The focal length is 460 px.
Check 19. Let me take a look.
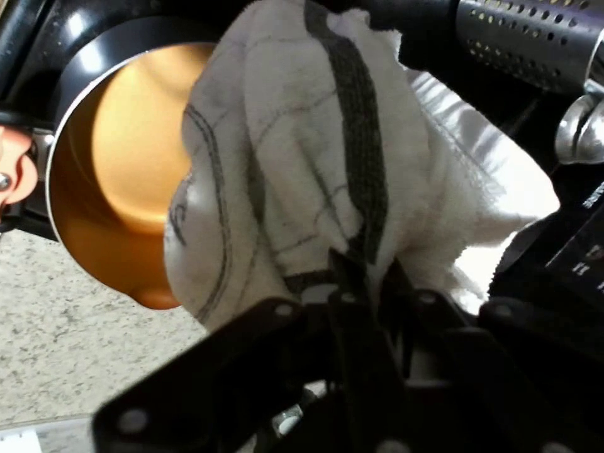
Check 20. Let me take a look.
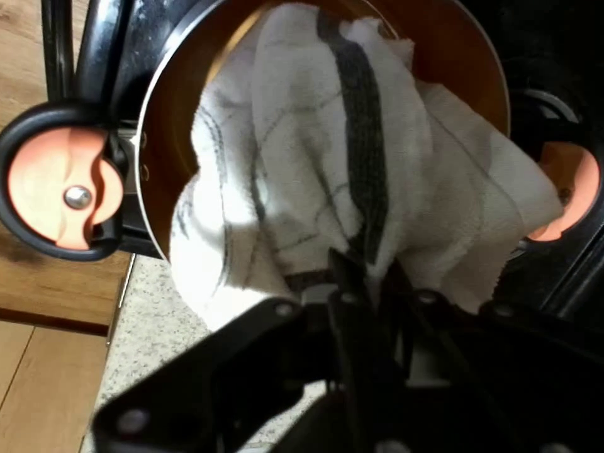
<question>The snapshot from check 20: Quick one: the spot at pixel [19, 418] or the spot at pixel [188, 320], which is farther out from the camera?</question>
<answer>The spot at pixel [19, 418].</answer>
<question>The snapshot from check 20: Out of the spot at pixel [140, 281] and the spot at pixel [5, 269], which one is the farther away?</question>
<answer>The spot at pixel [5, 269].</answer>
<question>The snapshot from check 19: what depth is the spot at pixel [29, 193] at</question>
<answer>287 mm.</answer>
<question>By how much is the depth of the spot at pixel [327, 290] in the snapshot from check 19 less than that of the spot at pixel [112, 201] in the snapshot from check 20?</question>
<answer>78 mm.</answer>
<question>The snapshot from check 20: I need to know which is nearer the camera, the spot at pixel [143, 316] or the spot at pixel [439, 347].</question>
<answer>The spot at pixel [439, 347].</answer>
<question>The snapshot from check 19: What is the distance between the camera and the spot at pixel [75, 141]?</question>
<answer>416 mm.</answer>
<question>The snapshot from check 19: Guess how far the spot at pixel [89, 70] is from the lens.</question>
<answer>309 mm.</answer>
